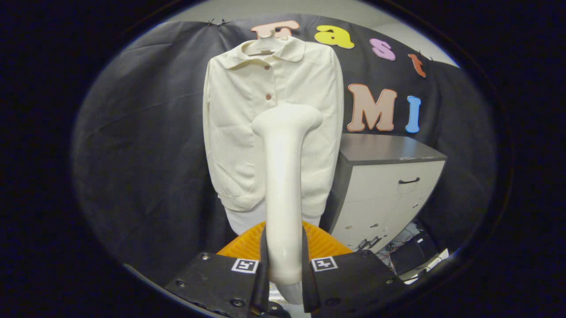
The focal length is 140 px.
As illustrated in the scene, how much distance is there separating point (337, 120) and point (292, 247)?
35.2 centimetres

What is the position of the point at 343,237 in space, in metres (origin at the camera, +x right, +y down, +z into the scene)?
(0.244, 0.355, 0.510)

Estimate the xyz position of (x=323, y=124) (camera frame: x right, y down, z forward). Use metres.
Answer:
(0.093, -0.117, 0.348)

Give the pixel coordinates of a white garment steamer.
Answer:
[283, 176]

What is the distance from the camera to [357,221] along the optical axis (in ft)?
1.487

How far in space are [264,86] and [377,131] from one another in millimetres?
698

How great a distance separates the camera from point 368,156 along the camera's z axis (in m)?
0.365

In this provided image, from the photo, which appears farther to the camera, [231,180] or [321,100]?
[231,180]

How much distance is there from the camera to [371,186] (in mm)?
377

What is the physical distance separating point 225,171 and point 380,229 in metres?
0.716

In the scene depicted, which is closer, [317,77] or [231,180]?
[317,77]

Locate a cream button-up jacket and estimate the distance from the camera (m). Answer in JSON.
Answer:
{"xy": [238, 127], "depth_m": 0.364}

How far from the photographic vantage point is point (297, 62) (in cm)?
28.9

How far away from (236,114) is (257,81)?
4.60 inches

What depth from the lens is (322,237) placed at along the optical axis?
10.3cm

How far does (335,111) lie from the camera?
337 millimetres

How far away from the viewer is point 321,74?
0.982 feet

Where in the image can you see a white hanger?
[265,44]

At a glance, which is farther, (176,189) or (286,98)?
(176,189)

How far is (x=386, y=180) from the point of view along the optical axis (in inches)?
14.47
